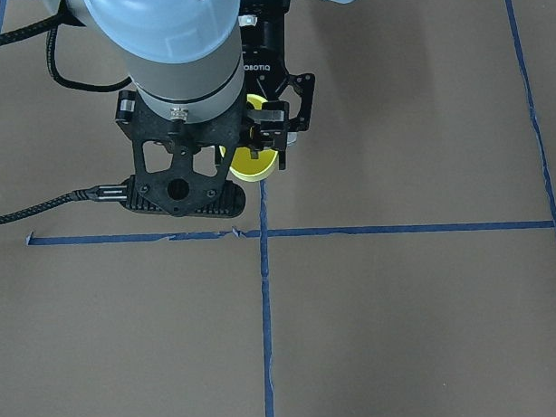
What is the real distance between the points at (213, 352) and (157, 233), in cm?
17.1
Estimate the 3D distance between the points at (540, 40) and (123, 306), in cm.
73.1
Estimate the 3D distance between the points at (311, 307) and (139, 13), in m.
0.574
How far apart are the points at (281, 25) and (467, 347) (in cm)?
45.8
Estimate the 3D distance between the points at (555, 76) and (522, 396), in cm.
47.8
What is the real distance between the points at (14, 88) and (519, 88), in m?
0.749
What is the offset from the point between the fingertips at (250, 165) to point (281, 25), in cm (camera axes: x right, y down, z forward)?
3.2, -15.5, 2.5
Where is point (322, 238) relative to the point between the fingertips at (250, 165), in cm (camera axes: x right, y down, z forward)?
8.1, 9.9, 17.4
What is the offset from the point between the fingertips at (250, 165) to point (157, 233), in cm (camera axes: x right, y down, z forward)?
-13.8, 9.2, 16.3
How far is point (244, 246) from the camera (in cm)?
82.6
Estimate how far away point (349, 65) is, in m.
0.951
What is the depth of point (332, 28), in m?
0.972
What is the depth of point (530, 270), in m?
0.833
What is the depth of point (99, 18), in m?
0.327
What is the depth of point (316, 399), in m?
0.754
